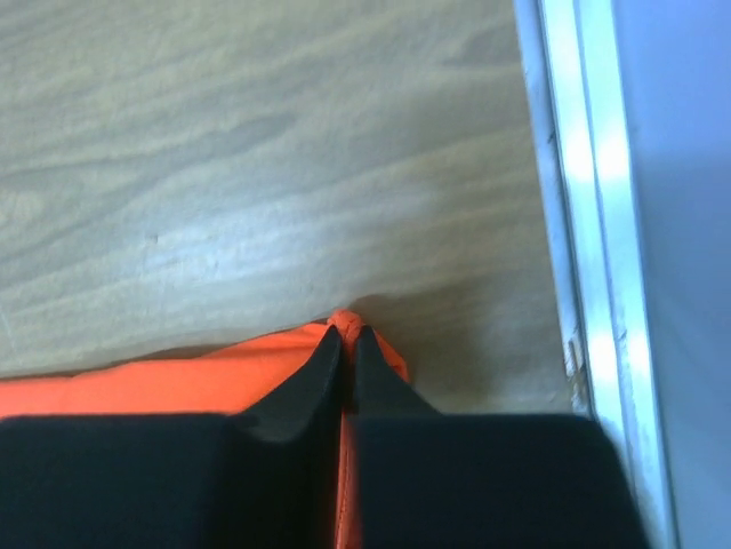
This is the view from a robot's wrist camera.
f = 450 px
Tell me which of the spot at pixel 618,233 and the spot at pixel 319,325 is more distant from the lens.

The spot at pixel 319,325

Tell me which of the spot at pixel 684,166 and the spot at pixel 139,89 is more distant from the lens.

The spot at pixel 139,89

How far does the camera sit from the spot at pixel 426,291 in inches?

5.9in

